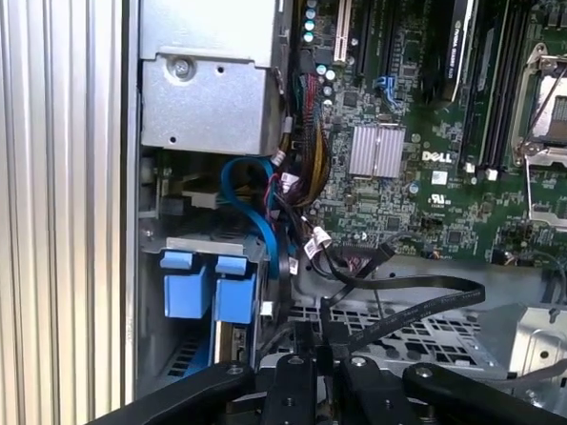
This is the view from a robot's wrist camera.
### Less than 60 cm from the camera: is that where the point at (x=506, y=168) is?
yes

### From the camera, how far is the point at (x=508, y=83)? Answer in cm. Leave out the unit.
31.1

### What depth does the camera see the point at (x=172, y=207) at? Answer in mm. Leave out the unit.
226

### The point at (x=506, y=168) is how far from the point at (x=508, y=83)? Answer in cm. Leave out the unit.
7.0

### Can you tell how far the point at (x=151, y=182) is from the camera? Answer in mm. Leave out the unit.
218

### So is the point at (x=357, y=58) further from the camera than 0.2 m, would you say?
yes

